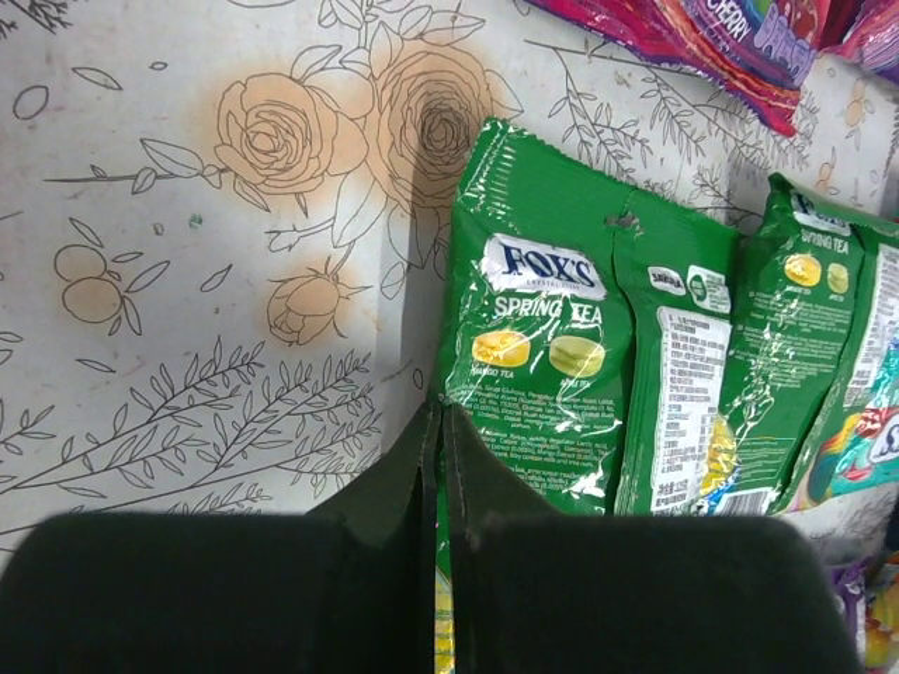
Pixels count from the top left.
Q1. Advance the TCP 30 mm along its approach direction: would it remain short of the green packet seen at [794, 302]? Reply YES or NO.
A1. YES.

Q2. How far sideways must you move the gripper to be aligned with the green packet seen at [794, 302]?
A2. Right 133 mm.

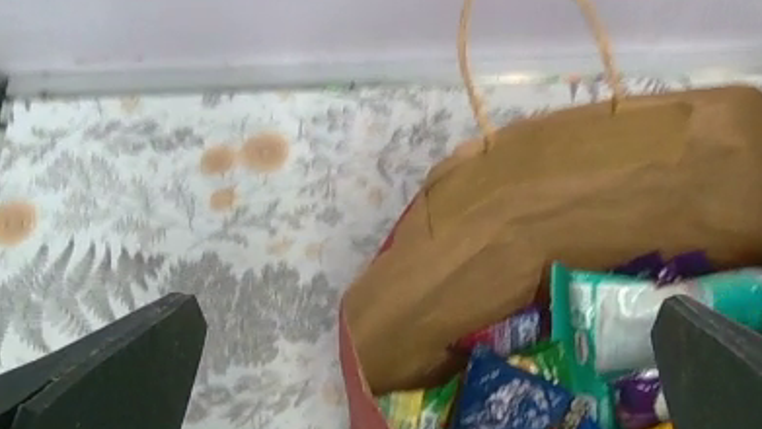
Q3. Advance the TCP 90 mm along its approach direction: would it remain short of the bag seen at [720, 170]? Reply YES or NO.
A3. YES.

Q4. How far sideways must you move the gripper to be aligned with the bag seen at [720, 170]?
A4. Right 163 mm.

